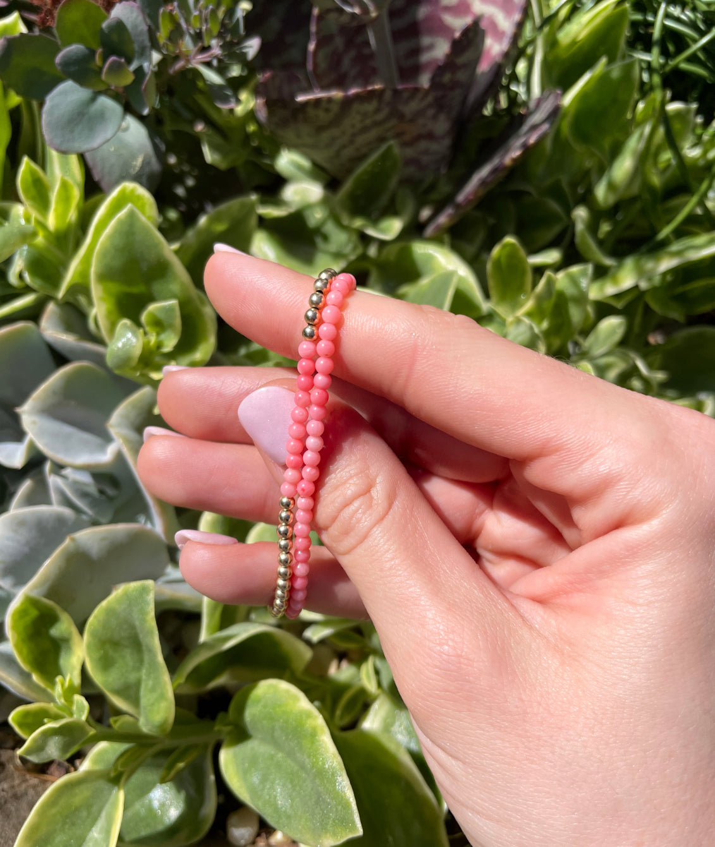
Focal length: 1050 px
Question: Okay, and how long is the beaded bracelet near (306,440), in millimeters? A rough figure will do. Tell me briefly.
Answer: It comes to about 70 mm.

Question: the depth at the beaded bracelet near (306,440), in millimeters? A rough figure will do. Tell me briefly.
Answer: I'd say 207 mm.

